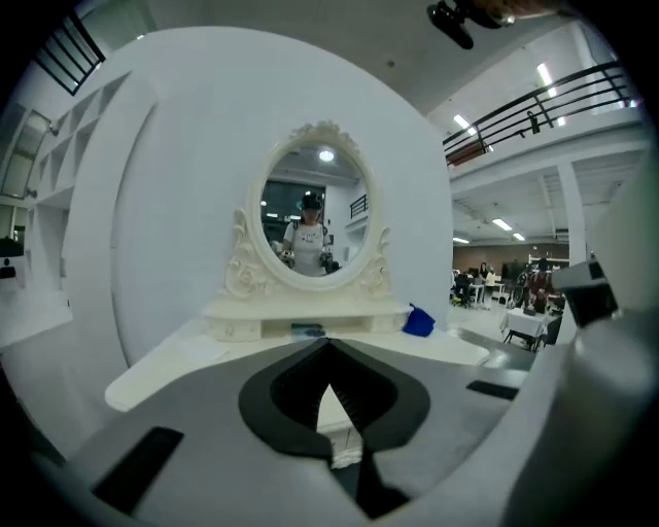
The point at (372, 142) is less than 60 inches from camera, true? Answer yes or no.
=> Yes
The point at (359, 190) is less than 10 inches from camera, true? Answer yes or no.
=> No
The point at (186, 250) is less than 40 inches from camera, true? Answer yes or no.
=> Yes
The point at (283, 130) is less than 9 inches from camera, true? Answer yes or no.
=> No
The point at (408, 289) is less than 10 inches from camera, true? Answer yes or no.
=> No
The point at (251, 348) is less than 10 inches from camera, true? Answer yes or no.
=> No
